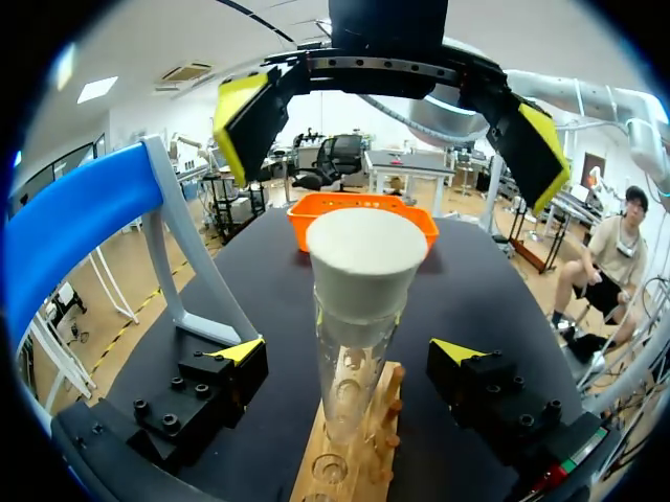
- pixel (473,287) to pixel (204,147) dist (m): 2.81
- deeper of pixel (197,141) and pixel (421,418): pixel (197,141)
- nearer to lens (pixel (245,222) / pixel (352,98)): pixel (245,222)
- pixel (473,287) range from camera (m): 0.36
